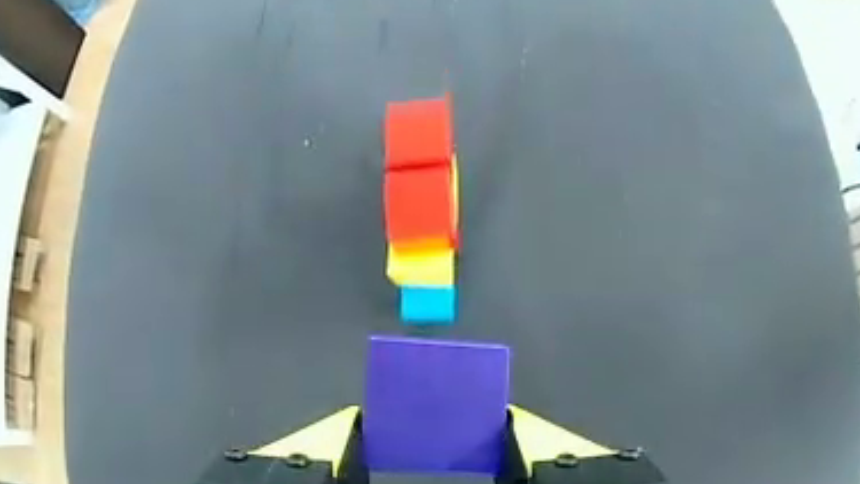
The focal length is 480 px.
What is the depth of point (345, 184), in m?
0.345
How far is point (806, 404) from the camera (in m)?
0.263
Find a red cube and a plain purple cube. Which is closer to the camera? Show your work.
Red cube: at (416, 127), depth ≈ 22.1 cm
Plain purple cube: at (436, 397), depth ≈ 9.4 cm
Depths: 9.4 < 22.1
Closer to the camera: plain purple cube
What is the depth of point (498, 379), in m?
0.098
